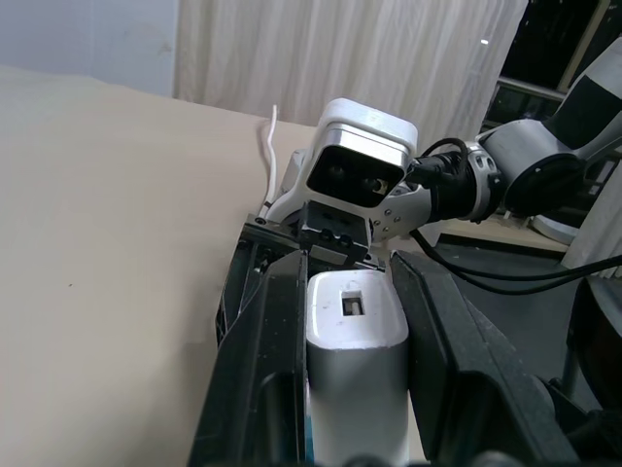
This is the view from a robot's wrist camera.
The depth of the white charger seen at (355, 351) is 2.9 inches.
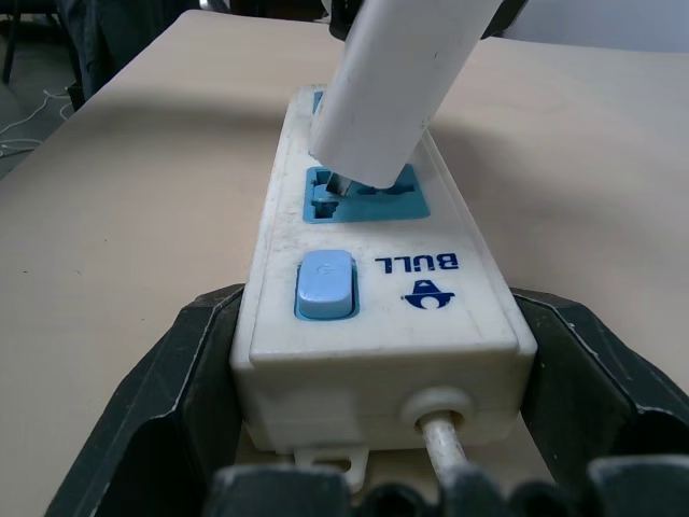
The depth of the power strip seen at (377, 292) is 3.3 inches.
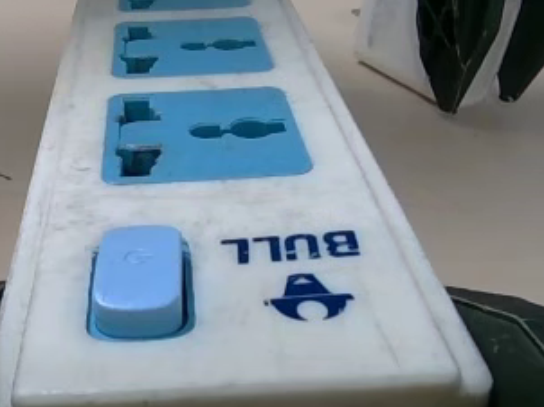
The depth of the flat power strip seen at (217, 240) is 3.6 inches.
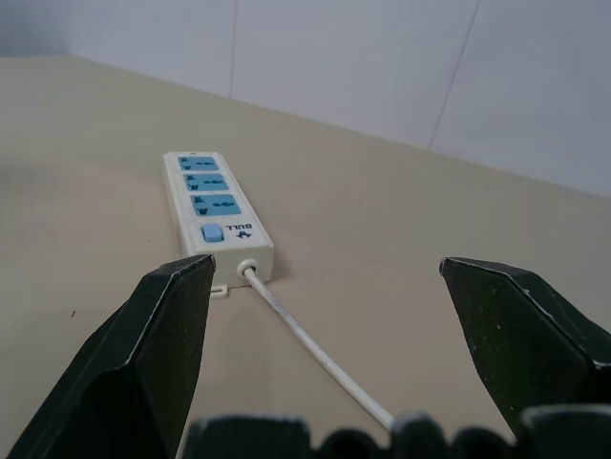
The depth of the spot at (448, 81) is 23.1 inches.
